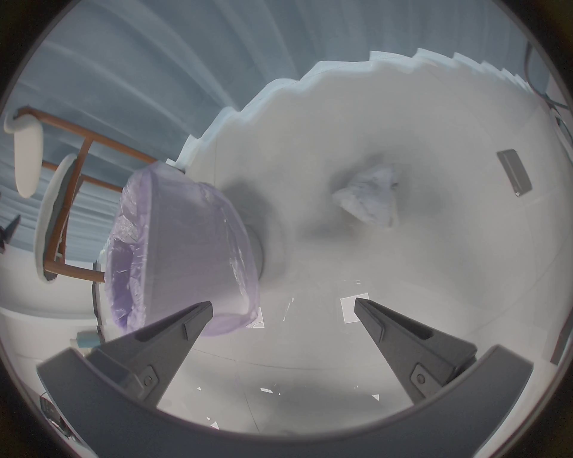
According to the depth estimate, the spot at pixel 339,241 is 27.6 centimeters from the camera.
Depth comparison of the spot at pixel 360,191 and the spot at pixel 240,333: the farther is the spot at pixel 240,333.
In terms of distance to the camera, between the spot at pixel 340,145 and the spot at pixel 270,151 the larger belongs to the spot at pixel 270,151.
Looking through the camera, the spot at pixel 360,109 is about 30.2 centimeters away.
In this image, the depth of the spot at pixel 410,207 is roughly 23.3 centimeters.
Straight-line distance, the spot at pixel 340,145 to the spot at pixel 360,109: 13.0 centimeters.
